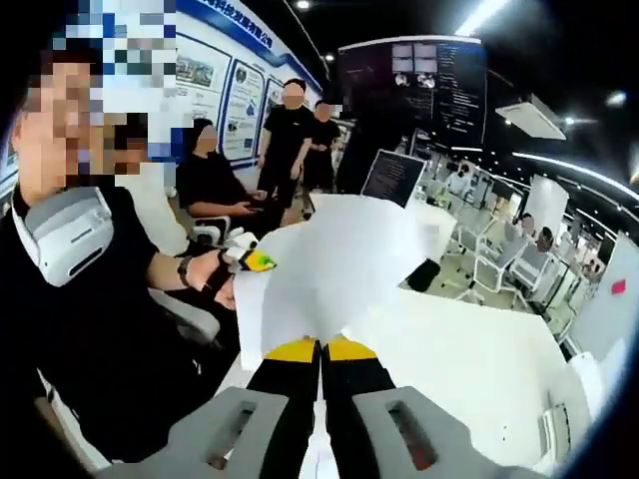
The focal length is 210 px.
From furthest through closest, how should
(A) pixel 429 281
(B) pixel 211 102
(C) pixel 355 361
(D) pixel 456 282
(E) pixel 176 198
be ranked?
1. (D) pixel 456 282
2. (A) pixel 429 281
3. (B) pixel 211 102
4. (E) pixel 176 198
5. (C) pixel 355 361

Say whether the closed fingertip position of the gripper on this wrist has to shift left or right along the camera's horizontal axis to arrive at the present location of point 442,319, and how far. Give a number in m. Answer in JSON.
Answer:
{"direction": "right", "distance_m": 0.342}

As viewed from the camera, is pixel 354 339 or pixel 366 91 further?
pixel 366 91

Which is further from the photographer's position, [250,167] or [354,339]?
[250,167]

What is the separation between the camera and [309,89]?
3314mm

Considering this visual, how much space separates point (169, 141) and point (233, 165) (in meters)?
0.979

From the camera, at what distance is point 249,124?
199.5cm

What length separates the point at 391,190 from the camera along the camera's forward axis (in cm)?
69.7

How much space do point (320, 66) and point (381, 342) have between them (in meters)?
4.553

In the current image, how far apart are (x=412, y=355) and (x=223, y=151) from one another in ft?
6.906

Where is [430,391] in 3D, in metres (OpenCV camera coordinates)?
(0.223, 0.301, 0.300)

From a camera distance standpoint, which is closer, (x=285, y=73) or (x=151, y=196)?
(x=151, y=196)

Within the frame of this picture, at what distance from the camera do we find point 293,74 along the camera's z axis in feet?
8.172

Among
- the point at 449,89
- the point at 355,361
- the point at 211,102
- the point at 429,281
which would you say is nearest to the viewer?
the point at 355,361

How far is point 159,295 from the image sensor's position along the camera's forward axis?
0.488 metres

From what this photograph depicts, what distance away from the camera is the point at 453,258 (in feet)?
8.576

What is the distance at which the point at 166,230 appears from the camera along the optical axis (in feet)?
2.468

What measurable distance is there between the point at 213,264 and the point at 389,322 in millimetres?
423

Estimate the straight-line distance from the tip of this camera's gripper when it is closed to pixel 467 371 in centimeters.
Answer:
47.3

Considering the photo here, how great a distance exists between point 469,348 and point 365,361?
548mm

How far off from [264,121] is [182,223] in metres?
1.923

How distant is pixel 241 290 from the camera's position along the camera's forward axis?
30.8 centimetres

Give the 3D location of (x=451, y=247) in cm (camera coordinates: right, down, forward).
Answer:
(190.4, 8.2, 261.9)

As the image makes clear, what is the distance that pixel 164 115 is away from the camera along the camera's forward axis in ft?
2.954

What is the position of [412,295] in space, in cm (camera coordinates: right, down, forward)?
(28.5, 16.5, 58.9)

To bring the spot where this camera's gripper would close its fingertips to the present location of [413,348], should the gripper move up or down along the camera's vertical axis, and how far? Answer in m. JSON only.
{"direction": "down", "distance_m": 0.190}

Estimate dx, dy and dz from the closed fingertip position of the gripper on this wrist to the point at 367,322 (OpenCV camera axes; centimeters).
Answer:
(10.3, 13.7, 34.0)
